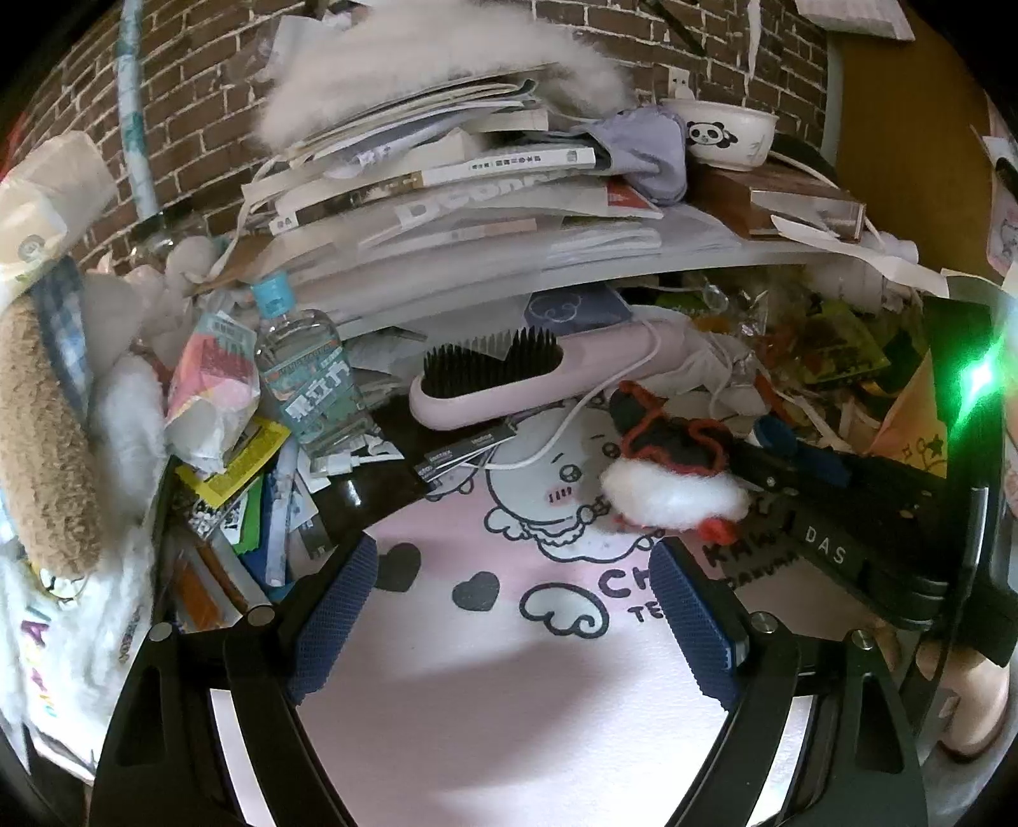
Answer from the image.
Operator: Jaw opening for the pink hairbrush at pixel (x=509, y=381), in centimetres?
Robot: 4.5 cm wide.
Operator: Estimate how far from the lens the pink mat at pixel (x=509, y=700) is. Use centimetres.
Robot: The pink mat at pixel (x=509, y=700) sits about 13.6 cm away.
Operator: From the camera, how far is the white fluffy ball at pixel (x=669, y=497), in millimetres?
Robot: Roughly 158 mm from the viewpoint.
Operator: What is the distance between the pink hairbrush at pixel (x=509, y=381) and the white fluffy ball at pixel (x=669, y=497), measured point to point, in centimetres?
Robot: Roughly 11.2 cm.
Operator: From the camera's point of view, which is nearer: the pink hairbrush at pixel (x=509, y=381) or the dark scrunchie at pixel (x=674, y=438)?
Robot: It's the dark scrunchie.
